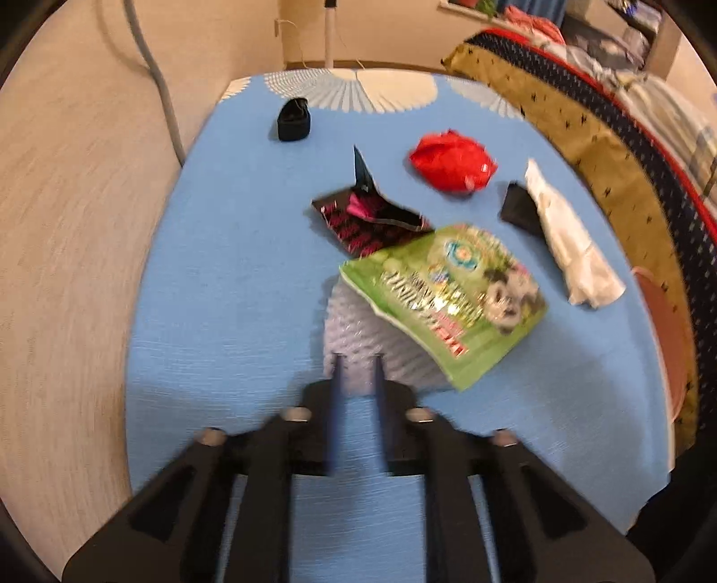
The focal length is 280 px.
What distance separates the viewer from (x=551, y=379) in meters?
0.15

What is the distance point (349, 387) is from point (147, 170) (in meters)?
0.22

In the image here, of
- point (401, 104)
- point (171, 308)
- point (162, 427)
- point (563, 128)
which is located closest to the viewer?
point (162, 427)

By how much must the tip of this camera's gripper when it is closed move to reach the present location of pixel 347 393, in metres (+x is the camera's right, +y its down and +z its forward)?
(-0.006, 0.018, 0.010)

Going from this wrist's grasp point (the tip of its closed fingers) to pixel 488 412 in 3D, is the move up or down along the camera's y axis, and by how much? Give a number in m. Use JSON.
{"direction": "down", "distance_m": 0.037}

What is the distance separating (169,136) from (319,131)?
0.505 feet

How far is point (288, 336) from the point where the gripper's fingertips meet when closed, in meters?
0.05

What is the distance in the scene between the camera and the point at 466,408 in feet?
0.47

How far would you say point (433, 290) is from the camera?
150 millimetres

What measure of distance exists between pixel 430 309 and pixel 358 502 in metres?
0.11

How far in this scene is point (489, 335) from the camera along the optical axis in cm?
14.1

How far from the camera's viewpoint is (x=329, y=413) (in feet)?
0.26

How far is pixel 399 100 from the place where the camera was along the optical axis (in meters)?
0.30

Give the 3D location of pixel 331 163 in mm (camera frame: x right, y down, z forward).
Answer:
(-24, -116, 226)

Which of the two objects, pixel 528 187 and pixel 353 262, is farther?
pixel 528 187

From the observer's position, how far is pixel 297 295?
0.17 meters

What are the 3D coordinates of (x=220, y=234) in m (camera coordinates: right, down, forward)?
(-0.100, -0.042, 0.178)

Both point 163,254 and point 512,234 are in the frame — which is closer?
point 163,254

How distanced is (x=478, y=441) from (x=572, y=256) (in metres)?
0.20

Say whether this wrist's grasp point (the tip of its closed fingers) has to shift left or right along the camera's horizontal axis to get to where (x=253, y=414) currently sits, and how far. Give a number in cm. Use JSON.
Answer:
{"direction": "left", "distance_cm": 5.6}

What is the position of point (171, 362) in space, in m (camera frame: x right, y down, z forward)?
(-0.113, 0.042, 0.135)

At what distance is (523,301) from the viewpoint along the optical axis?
5.96 inches

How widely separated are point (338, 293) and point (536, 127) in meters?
0.73

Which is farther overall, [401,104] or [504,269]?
[401,104]

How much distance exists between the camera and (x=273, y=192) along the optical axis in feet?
0.67

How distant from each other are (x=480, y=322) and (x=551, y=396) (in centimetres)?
8.4

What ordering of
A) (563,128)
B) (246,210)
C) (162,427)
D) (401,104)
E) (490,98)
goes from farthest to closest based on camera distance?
(563,128) → (490,98) → (401,104) → (246,210) → (162,427)
